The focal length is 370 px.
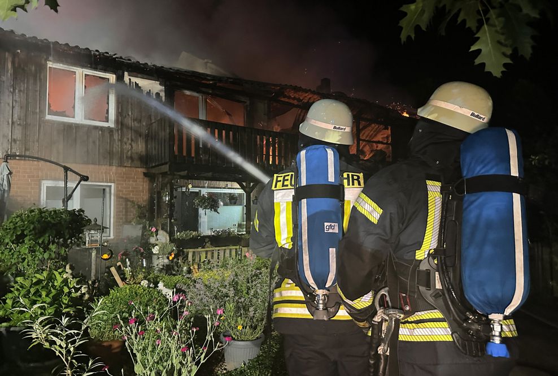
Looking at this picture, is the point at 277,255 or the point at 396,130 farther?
the point at 396,130

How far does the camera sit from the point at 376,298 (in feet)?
6.25

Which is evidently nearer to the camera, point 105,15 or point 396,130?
point 105,15

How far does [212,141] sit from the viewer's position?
10.4 meters

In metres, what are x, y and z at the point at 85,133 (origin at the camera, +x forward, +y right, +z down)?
(9.50, -5.00, -1.40)

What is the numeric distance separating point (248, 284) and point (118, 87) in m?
7.36

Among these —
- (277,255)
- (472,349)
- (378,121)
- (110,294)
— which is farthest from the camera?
(378,121)

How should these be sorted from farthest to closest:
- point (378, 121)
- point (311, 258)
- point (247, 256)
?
point (378, 121), point (247, 256), point (311, 258)

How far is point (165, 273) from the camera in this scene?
7.84 meters

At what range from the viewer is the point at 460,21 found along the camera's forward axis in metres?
1.60

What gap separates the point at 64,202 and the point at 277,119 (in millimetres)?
10466

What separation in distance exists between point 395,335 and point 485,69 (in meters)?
1.30

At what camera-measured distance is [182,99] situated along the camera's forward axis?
11.9 metres

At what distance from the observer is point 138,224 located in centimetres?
1000

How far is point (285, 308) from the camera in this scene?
2334 mm

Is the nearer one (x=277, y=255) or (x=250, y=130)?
(x=277, y=255)

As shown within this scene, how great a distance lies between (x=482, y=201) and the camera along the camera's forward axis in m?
1.54

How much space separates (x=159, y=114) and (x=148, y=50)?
12.6 feet

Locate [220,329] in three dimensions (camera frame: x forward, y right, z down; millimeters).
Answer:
(4895, -778, 1879)

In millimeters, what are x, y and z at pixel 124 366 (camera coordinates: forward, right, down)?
(3709, -1558, 1794)

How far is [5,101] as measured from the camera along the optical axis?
8.64m

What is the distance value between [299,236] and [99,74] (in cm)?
964

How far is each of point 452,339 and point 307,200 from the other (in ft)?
3.35
